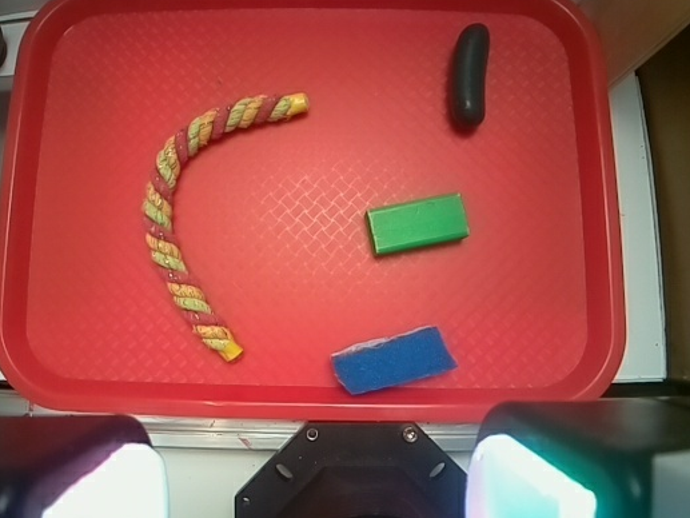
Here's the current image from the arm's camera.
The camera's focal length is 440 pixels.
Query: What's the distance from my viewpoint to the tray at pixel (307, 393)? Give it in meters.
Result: The depth is 0.262 metres.
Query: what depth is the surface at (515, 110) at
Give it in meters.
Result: Maybe 0.308 metres.
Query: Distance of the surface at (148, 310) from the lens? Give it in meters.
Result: Depth: 0.268 metres.
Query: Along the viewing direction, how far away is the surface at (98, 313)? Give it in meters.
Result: Around 0.265 metres.
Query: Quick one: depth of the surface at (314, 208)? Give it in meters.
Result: Close to 0.286 metres.
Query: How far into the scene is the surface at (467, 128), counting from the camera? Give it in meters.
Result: It's 0.302 metres away.
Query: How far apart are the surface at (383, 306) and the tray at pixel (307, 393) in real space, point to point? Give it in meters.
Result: I'd say 0.071 metres.
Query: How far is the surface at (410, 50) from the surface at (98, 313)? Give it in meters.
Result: That's roughly 0.273 metres.
